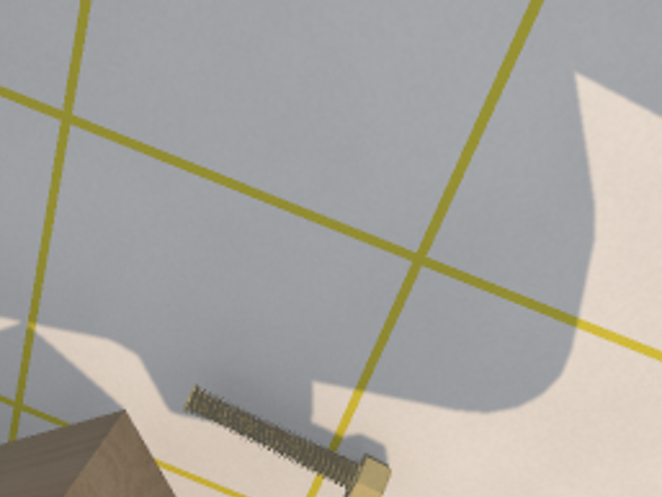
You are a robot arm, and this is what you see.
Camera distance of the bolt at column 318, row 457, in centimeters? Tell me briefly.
The range from the camera to the bolt at column 318, row 457 is 13.3 centimetres.
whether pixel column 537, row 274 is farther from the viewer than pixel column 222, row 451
no
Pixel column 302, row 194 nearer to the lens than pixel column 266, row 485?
yes
